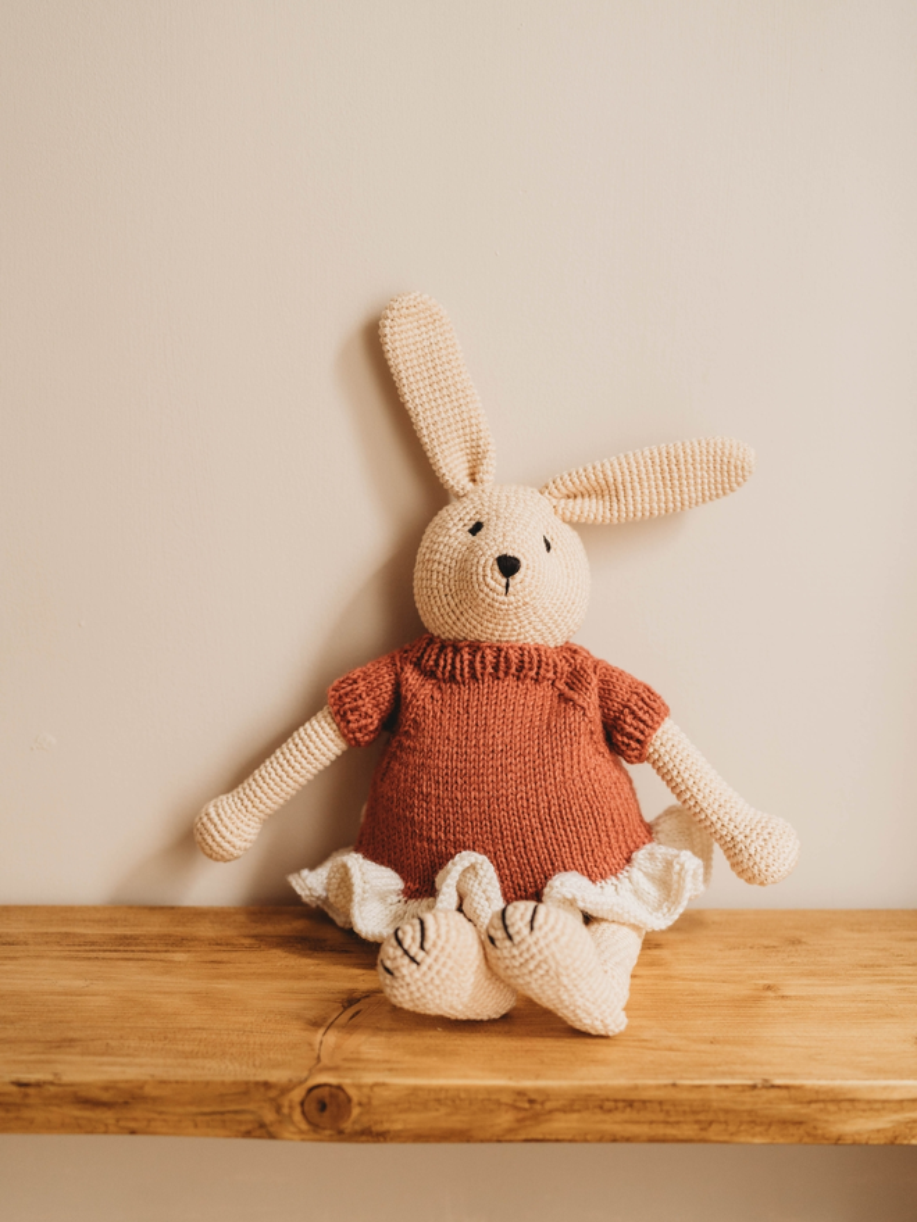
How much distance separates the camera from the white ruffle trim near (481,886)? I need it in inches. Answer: 20.4 inches.
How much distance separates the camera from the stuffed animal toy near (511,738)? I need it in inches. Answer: 21.3 inches.
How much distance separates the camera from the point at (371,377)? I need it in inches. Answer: 23.8 inches.
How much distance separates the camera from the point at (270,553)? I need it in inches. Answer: 24.2 inches.
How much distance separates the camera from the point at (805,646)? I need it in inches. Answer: 24.4 inches.
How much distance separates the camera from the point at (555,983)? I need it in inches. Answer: 18.2 inches.
